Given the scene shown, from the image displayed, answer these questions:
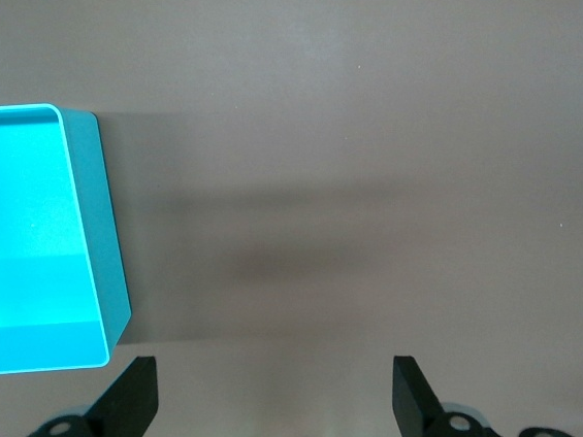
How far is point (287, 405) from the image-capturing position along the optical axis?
25.69 inches

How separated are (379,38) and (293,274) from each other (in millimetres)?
341

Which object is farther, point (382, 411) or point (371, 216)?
point (382, 411)

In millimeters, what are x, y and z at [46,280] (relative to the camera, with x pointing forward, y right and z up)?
(587, -356, -91)

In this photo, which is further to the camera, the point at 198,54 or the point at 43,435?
the point at 198,54

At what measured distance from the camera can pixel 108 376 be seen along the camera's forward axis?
2.081 ft

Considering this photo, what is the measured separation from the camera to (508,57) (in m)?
0.51

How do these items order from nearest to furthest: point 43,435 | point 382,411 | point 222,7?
point 43,435
point 222,7
point 382,411

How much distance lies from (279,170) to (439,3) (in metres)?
0.29

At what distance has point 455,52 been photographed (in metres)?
0.50

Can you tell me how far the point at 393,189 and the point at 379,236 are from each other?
0.07 m

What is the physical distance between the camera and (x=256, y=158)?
541 mm

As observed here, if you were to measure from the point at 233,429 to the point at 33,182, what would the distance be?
486 mm

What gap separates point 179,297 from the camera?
598mm

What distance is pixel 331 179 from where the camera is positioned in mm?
550

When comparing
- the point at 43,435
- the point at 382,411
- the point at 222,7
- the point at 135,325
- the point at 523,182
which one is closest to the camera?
the point at 43,435

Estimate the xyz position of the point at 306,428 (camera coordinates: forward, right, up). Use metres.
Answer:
(0.665, 0.026, -0.348)

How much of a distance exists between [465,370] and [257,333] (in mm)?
341

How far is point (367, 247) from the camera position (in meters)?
0.58

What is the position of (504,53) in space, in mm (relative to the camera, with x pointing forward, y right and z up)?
(505, 276, 215)

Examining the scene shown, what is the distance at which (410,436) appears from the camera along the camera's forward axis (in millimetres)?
124

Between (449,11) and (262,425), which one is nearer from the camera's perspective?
(449,11)

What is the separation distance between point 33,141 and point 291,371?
0.50m
